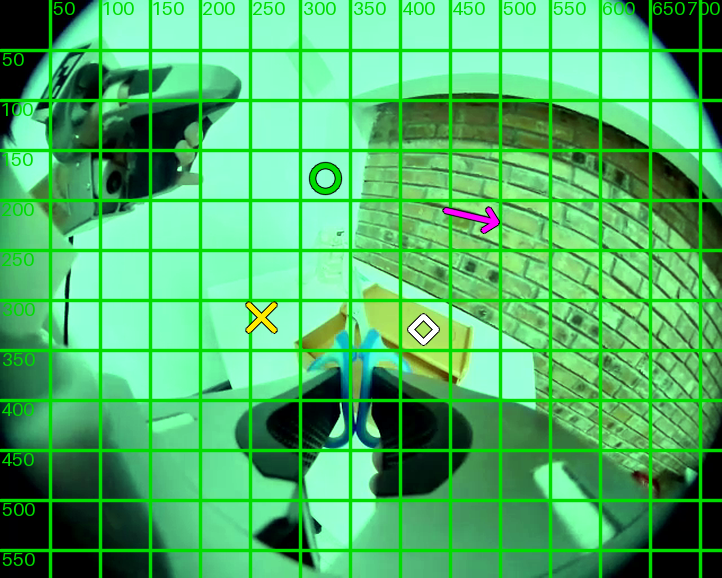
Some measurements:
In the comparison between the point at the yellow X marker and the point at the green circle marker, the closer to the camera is the point at the yellow X marker.
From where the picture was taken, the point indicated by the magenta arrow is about 39 cm away.
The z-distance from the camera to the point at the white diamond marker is 31 cm.
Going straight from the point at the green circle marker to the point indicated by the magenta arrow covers 59 cm.
